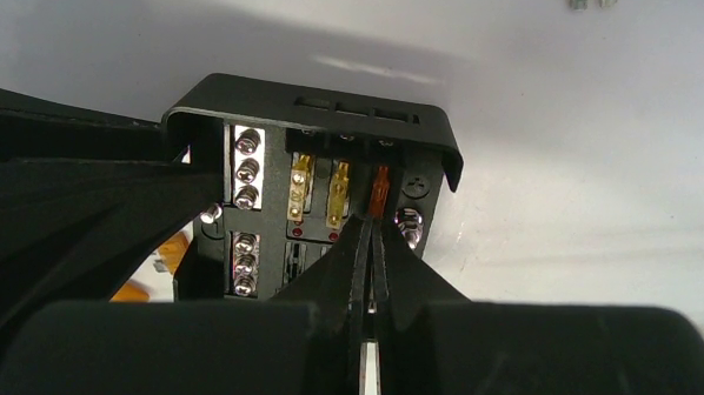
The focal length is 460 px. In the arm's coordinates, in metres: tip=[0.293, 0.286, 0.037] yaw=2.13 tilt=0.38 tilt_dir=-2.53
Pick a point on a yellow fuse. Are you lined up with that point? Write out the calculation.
Yellow fuse: at (338, 186)
Where the gripper would land: (367, 178)
Error right in the image: about -0.007 m
Error up in the image: about 0.015 m
Image right, in the arm's axes = (cos(yaw), sin(yaw)) = (cos(2.13), sin(2.13)) = (-0.531, 0.848)
Image up, in the arm's axes = (-sin(yaw), cos(yaw)) = (-0.848, -0.531)
Move = error right * image right + error up * image up = -0.007 * (-0.531, 0.848) + 0.015 * (-0.848, -0.531) = (-0.009, -0.014) m
Target = tip + move = (0.293, 0.286) + (-0.009, -0.014) = (0.284, 0.272) m
Length of the move = sqrt((-0.009)^2 + (-0.014)^2) = 0.017 m
Lined up (within 0.02 m)? 0.017 < 0.02, so yes
